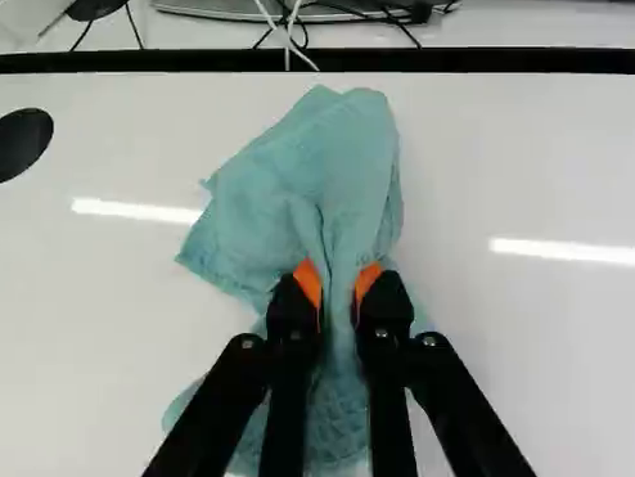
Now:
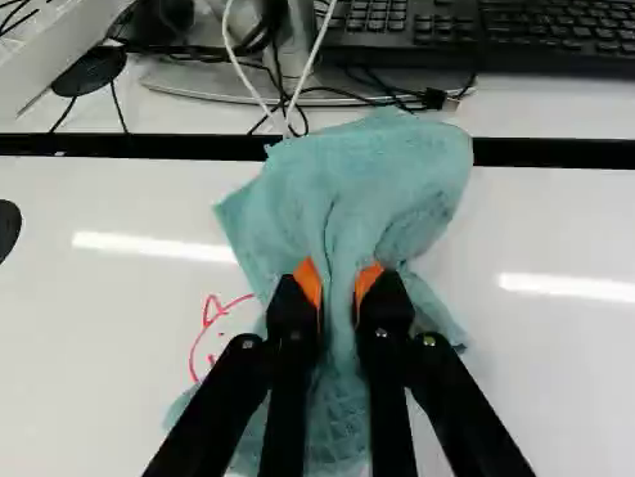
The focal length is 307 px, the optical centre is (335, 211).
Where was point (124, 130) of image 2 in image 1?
[139, 46]
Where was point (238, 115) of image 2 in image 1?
[243, 31]
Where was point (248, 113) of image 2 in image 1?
[253, 29]
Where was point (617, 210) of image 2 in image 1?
[575, 103]
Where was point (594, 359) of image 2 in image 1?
[542, 210]
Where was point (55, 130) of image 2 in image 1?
[75, 49]
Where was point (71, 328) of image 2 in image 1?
[109, 201]
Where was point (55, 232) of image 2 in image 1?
[86, 131]
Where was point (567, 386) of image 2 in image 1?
[518, 228]
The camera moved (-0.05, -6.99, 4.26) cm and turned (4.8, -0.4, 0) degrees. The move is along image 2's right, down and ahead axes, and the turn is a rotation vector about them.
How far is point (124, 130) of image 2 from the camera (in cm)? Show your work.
Same point in image 1: (139, 46)
Lens distortion: small
Without the rotation = (139, 46) rotated by (-4.8, 0.4, 0) degrees = (150, 78)
Shift in y = 78 − 130 = -52 px
Pixels from centre = 78 − 211 = -133 px
Depth = (focal length × move down − pixels from centre × move ahead) ÷ shift = (307 × (-6.99) − (-133) × 4.26) ÷ (-52) = (-2145.93 − (-566.58)) ÷ (-52) = -1579.35 ÷ (-52) = 30.4 cm
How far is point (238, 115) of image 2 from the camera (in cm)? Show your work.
Same point in image 1: (243, 31)
Lens distortion: small
Without the rotation = (243, 31) rotated by (-4.8, 0.4, 0) degrees = (249, 64)
Shift in y = 64 − 115 = -51 px
Pixels from centre = 64 − 211 = -147 px
Depth = (focal length × move down − pixels from centre × move ahead) ÷ shift = (307 × (-6.99) − (-147) × 4.26) ÷ (-51) = (-2145.93 − (-626.22)) ÷ (-51) = -1519.71 ÷ (-51) = 29.8 cm
